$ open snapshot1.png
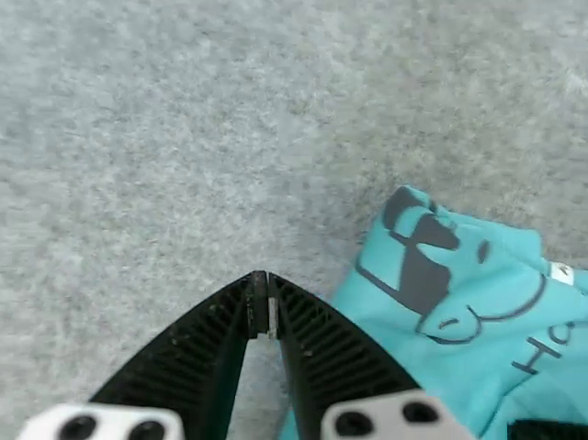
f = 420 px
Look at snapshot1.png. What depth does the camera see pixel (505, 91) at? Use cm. 20.9 cm
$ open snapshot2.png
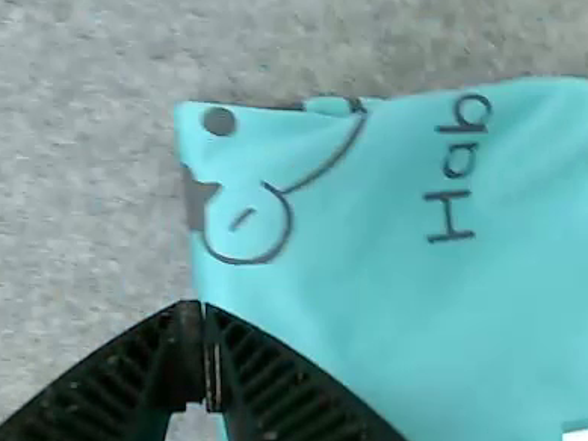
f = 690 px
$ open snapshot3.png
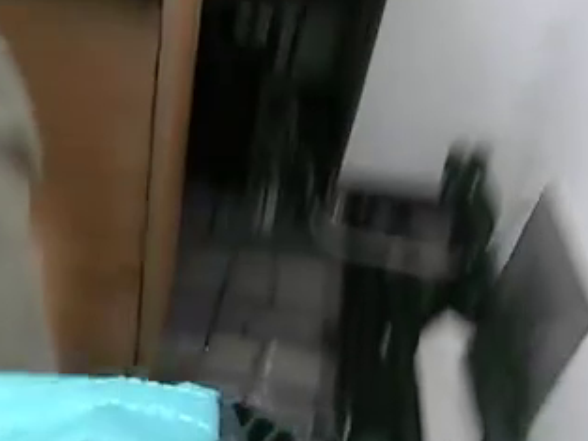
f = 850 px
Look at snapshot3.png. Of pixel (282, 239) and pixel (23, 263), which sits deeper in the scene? pixel (282, 239)
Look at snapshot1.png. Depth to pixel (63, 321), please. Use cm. 17.3 cm
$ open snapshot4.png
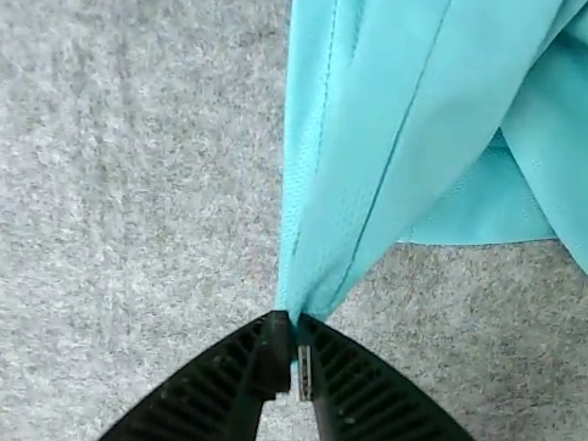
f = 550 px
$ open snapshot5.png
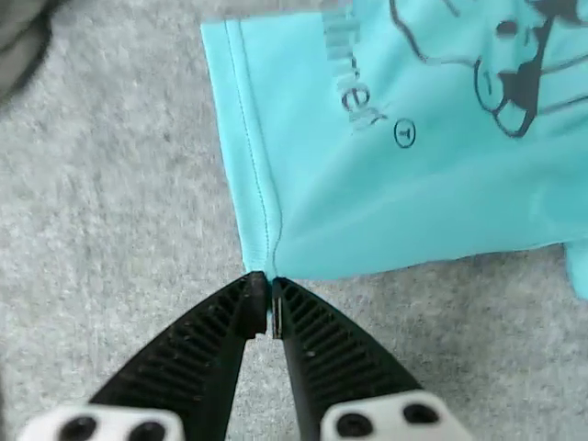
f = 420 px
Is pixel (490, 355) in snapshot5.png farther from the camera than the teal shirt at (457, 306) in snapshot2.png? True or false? true
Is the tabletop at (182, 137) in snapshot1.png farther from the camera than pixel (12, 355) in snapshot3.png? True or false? false
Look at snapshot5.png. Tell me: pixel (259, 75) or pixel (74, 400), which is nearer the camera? pixel (259, 75)
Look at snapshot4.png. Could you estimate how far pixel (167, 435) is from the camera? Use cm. 9.0 cm
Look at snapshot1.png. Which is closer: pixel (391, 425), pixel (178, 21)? pixel (391, 425)
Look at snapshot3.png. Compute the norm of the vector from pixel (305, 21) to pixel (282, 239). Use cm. 36.5 cm
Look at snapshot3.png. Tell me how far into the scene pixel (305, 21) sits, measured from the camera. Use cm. 139.8 cm
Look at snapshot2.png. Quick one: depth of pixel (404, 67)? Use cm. 23.8 cm
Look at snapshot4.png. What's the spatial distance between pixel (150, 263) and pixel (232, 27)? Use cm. 9.4 cm
